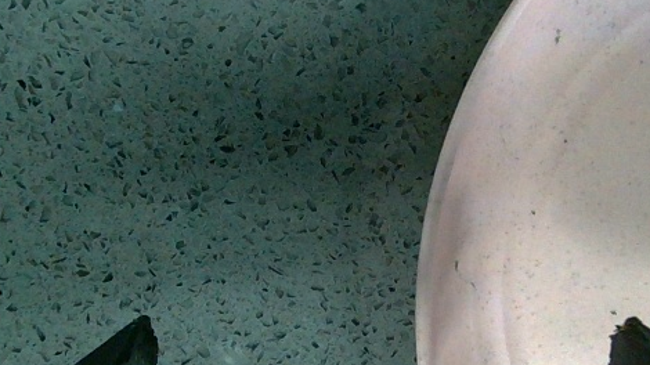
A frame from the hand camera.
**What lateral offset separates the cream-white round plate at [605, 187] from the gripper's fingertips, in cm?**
right by 6.1 centimeters

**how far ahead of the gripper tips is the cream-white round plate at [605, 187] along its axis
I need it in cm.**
about 4.9 centimeters

